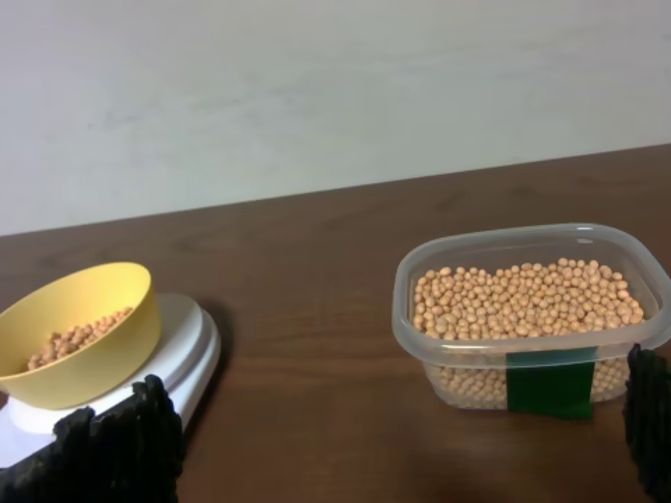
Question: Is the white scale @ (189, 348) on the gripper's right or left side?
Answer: left

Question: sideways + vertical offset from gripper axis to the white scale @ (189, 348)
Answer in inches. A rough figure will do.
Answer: left: 6 inches, down: 5 inches

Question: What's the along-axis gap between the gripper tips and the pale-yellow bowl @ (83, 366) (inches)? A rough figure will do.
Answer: 6 inches

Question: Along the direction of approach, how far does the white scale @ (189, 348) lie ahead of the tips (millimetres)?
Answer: 201 millimetres

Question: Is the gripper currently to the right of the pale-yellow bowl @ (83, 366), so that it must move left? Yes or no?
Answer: yes

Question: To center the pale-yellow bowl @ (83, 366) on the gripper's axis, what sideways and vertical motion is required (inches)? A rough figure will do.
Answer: left: 8 inches, down: 5 inches

